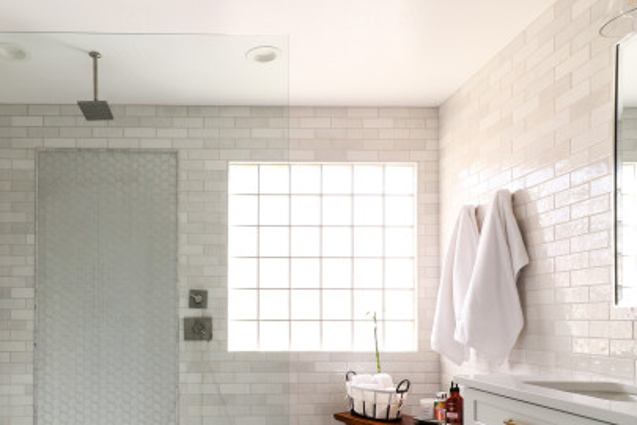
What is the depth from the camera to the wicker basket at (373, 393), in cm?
340.1
